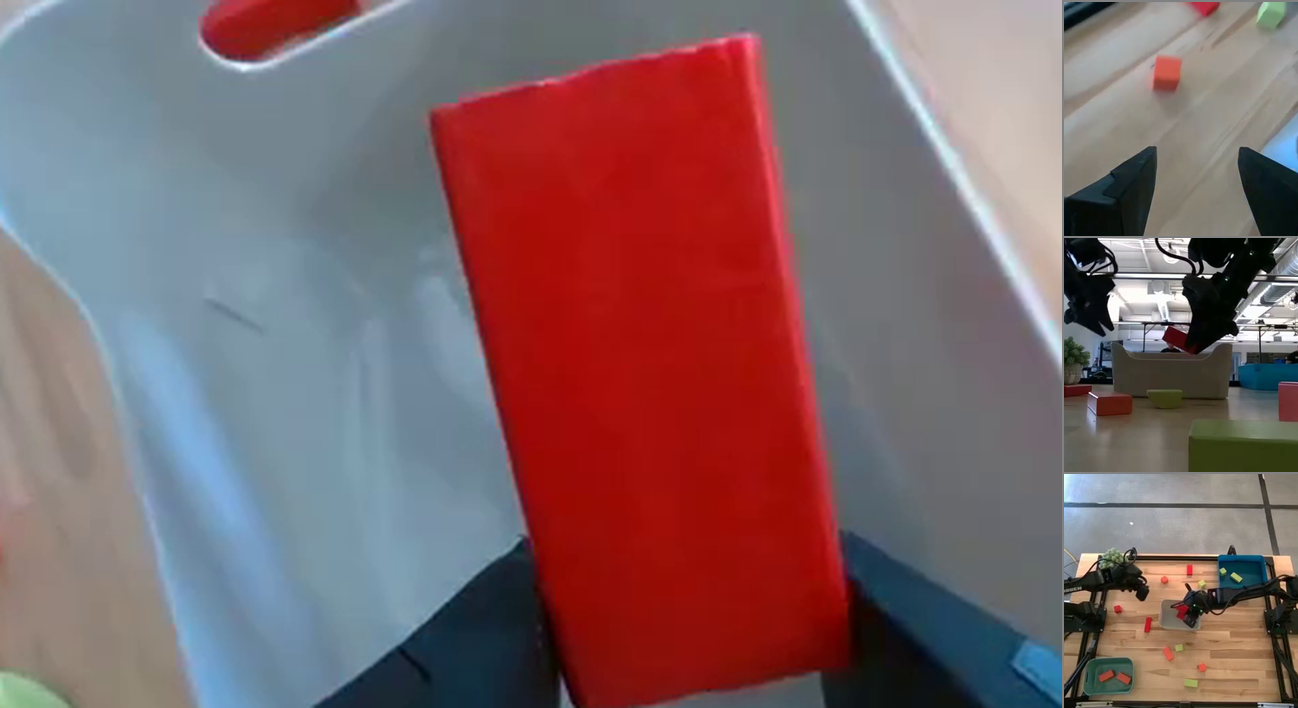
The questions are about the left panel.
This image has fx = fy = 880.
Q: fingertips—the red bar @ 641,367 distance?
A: The fingertips are 3.9 centimeters from the red bar @ 641,367.
